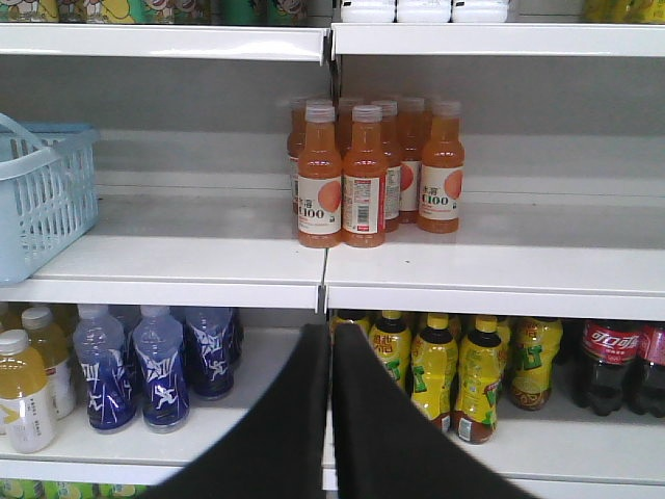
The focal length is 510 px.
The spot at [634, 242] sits 0.76 meters from the camera.
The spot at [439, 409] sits 0.77 meters from the camera.
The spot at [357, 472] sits 0.06 meters from the camera.
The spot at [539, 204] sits 0.93 meters from the camera.
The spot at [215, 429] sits 0.81 meters from the camera.
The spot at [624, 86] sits 0.86 meters from the camera.
